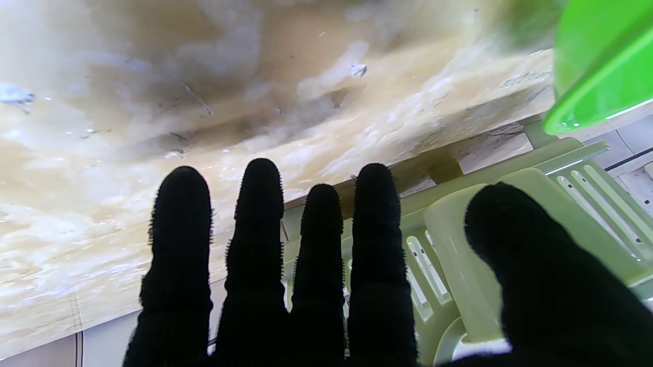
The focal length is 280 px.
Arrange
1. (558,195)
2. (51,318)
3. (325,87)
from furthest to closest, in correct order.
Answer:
(51,318) > (558,195) > (325,87)

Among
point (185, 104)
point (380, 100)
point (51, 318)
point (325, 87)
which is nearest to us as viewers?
point (185, 104)

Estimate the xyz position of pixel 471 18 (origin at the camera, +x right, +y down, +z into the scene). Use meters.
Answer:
(0.071, -0.075, 0.126)

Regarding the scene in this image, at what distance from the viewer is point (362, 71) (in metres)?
0.13

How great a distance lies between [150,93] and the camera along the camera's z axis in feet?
0.33

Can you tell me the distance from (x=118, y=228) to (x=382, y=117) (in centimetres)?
19.6

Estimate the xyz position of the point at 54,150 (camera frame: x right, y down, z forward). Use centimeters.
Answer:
(-10.3, -1.3, 10.9)

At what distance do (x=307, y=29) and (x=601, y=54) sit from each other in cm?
9.7

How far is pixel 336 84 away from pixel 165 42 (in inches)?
2.96

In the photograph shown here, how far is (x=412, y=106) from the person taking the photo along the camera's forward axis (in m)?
0.18

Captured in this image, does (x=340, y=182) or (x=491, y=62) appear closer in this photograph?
(x=491, y=62)

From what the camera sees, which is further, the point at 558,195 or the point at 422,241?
the point at 422,241

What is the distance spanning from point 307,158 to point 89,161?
122mm

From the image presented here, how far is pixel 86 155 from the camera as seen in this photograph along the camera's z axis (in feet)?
0.39

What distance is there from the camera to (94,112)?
100 millimetres

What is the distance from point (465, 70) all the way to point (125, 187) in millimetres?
204

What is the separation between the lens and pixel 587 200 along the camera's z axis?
287 mm

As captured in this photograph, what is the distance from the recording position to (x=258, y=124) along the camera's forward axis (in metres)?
0.14

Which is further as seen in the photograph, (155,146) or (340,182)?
(340,182)

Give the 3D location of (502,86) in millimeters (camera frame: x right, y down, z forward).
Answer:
(138, -71, 205)

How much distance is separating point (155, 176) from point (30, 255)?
4.68 inches

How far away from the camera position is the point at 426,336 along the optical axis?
22.5 cm

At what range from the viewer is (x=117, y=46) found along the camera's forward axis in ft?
0.27
